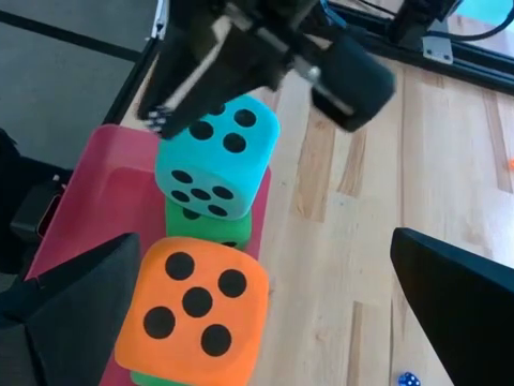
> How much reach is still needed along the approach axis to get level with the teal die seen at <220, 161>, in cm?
14.0 cm
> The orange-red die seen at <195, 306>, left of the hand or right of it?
left
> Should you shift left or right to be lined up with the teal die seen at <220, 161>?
left
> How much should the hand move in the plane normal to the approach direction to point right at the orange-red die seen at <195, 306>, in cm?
left 3.6 cm / down 7.3 cm
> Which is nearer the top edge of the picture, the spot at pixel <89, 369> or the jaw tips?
the jaw tips
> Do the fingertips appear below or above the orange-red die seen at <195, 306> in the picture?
above
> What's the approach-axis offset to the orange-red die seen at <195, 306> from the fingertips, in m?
0.065 m
